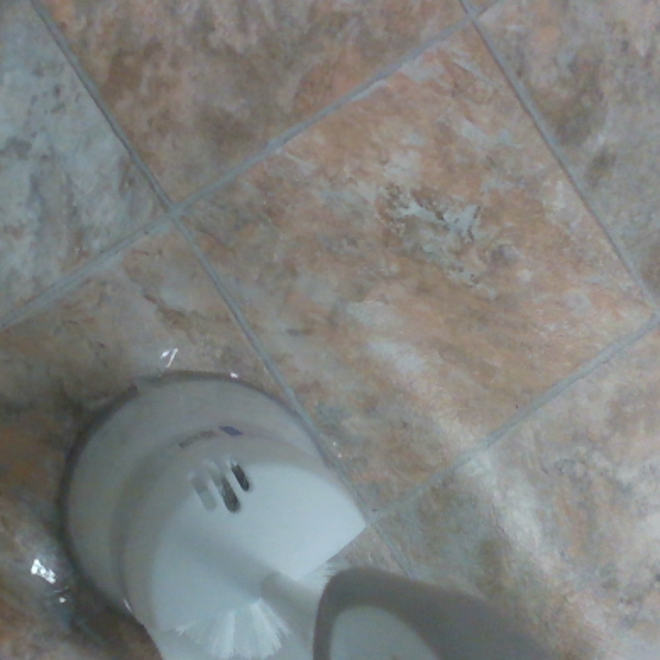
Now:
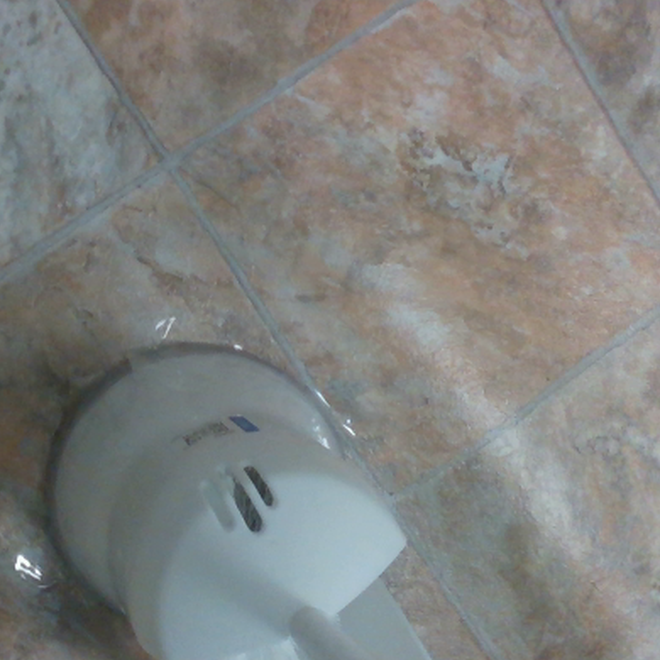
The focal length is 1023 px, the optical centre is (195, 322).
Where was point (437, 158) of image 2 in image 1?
[412, 209]
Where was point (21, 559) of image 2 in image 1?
[36, 564]
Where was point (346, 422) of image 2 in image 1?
[332, 444]
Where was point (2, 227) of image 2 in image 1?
[26, 268]
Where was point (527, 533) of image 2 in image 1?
[500, 550]
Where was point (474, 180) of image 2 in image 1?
[446, 228]
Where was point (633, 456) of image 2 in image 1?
[599, 478]
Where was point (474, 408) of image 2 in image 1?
[450, 434]
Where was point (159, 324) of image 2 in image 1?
[164, 354]
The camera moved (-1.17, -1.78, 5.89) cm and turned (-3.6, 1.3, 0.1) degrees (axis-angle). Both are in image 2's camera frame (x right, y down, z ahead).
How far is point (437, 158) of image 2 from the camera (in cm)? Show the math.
Same point in image 1: (412, 209)
Lens distortion: small
Corrected for the turn = (412, 209) rotated by (3.6, -1.3, -0.1) degrees = (389, 144)
Parallax in x = 389 - 437 = -48 px
Pixels from centre = 389 - 195 = 194 px
Depth = (focal length * move right - pixels from centre * move ahead) / parallax = (1023 * (-1.17) - 194 * 5.89) / (-48) = (-1196.91 - 1142.66) / (-48) = -2339.57 / (-48) = 48.7 cm
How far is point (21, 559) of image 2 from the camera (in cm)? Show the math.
Same point in image 1: (36, 564)
Lens distortion: small
Corrected for the turn = (36, 564) rotated by (3.6, -1.3, -0.1) degrees = (15, 498)
Parallax in y = 498 - 559 = -61 px
Pixels from centre = 498 - 322 = 176 px
Depth = (focal length * move down - pixels from centre * move ahead) / parallax = (1023 * (-1.78) - 176 * 5.89) / (-61) = (-1820.94 - 1036.64) / (-61) = -2857.58 / (-61) = 46.8 cm
